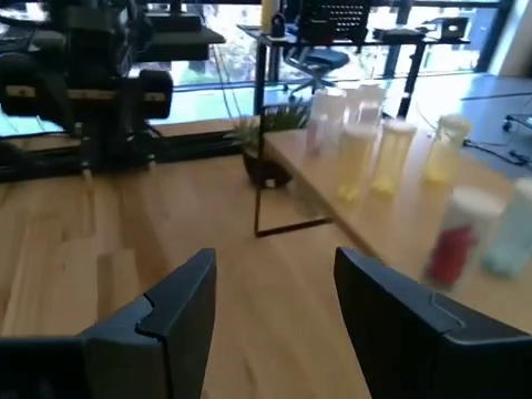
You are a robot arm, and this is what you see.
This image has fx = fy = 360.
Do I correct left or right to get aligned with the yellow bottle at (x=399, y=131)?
right
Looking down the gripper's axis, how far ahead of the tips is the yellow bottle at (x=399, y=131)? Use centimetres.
18.9 cm
